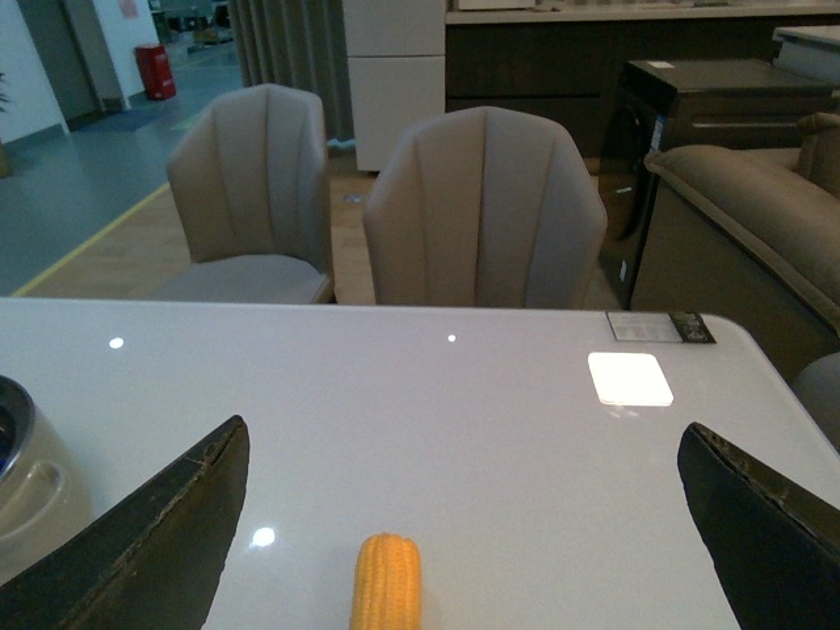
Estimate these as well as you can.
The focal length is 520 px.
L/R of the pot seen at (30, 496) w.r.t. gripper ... left
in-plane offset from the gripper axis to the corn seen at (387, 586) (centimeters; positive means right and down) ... [-3.1, 26.2]
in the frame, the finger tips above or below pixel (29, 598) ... above
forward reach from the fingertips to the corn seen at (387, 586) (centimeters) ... 13.9
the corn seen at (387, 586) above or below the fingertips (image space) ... below
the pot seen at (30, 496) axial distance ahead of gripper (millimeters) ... 184
